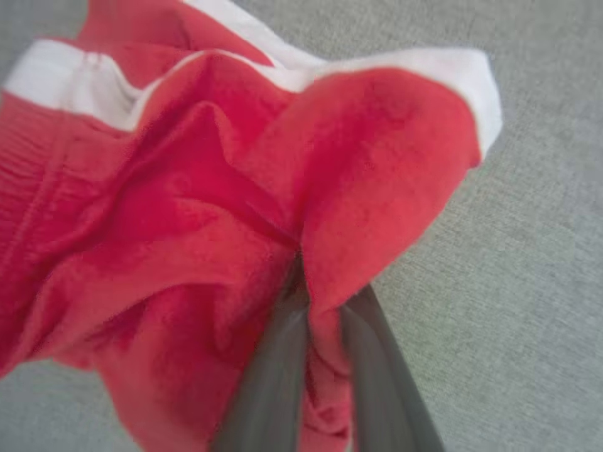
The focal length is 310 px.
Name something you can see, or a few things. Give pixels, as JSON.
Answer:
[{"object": "shorts", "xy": [163, 206]}]

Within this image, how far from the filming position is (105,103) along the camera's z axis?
0.090 metres

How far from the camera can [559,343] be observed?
11.5 cm

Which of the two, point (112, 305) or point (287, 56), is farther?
point (287, 56)

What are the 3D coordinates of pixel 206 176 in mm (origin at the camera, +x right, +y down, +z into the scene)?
(-29, -15, 96)

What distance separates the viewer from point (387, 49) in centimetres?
11.6

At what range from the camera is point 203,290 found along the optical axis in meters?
0.093

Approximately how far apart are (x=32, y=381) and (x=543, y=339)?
0.215 m

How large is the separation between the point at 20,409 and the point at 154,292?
0.123 m

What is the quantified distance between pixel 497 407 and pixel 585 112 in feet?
0.399

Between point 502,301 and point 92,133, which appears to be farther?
point 502,301

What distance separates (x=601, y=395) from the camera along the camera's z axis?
0.116 meters

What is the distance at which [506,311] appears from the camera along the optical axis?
4.56 inches

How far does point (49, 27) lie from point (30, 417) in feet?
0.562

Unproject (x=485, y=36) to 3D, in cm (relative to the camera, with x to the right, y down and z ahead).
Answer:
(7.1, -7.4, 11.5)

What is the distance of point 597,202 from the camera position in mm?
113

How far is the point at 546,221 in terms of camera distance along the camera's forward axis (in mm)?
114
